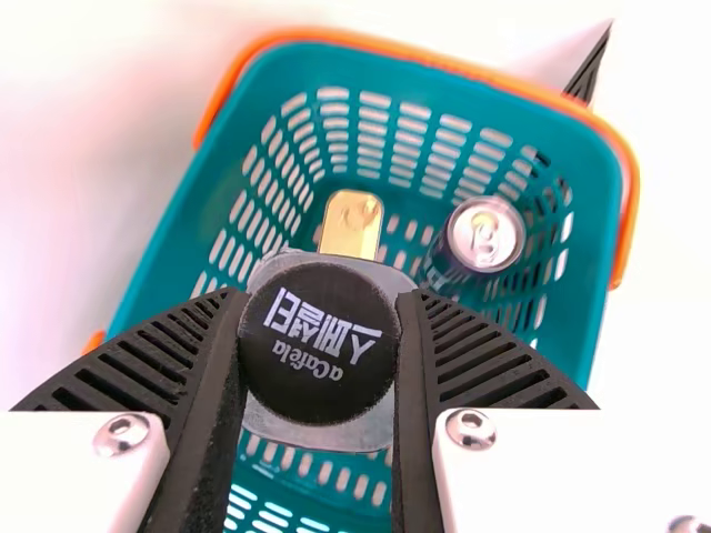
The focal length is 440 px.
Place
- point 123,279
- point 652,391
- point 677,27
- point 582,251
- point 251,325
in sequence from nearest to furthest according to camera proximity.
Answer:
point 251,325 < point 582,251 < point 652,391 < point 123,279 < point 677,27

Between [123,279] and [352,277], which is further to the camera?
[123,279]

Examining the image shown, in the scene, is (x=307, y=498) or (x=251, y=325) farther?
(x=307, y=498)

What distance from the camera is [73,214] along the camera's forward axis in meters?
0.33

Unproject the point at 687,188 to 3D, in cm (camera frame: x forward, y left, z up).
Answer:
(33.0, -25.5, 5.5)

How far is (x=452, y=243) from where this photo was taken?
1.003 feet

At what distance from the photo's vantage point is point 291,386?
0.334 ft

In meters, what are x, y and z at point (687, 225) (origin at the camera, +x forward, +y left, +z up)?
(0.322, -0.249, 0.025)

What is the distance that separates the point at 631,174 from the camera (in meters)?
0.27

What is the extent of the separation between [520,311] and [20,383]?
36.7cm

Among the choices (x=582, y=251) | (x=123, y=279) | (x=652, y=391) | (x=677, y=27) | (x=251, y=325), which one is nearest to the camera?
(x=251, y=325)

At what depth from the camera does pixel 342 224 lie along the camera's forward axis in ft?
1.37

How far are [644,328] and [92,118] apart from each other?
454 millimetres

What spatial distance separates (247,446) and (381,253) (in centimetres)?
23.3

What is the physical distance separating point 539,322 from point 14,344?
0.37m

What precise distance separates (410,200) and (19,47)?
38.0cm

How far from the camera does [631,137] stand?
0.34 meters

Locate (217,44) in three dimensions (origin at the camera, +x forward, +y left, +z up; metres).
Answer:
(0.372, 0.119, 0.186)

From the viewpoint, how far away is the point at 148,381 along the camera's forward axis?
0.08 m

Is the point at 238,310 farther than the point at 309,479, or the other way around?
the point at 309,479

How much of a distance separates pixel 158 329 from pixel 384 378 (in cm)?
5.5

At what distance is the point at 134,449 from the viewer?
63 mm

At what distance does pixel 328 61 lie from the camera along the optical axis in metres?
0.32
